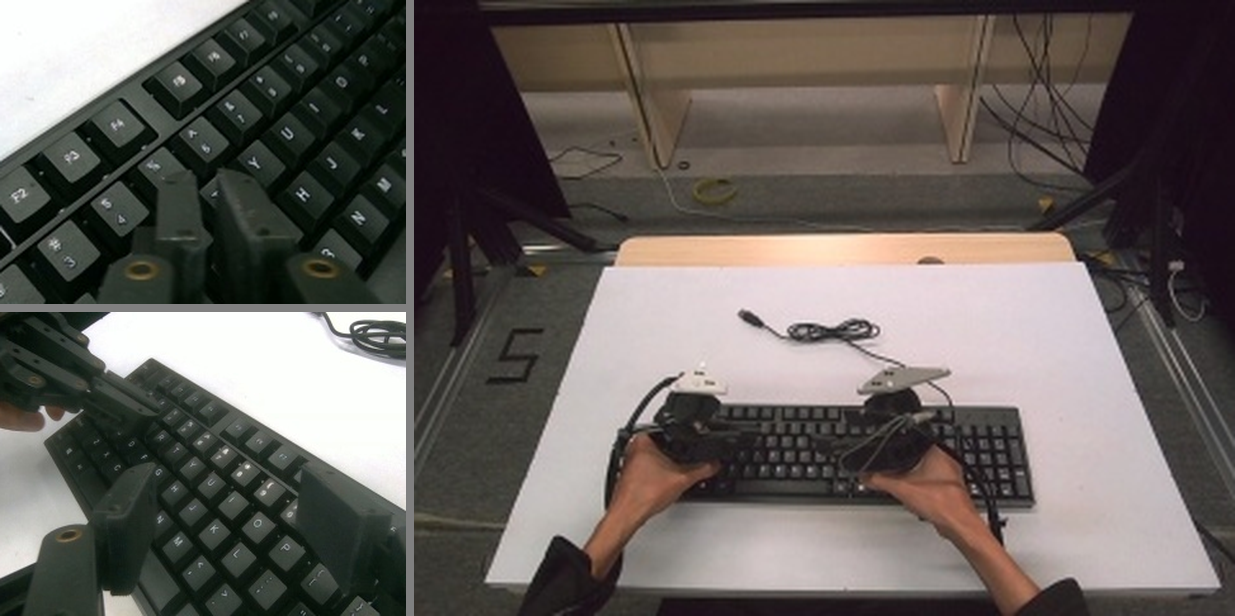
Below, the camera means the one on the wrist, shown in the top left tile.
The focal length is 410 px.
| the surface at x=116, y=31 z distance from camera | 18 cm |
| the keyboard at x=299, y=138 z-depth | 15 cm |
| camera range to the surface at x=284, y=112 | 16 cm |
| camera-to-surface at x=369, y=67 distance | 18 cm |
| viewer distance to the surface at x=346, y=161 | 15 cm |
| distance from the surface at x=387, y=261 to the keyboard at x=299, y=138 | 5 cm |
| measured depth of the surface at x=19, y=127 | 15 cm |
| distance between the surface at x=284, y=112 and the surface at x=369, y=67 | 5 cm |
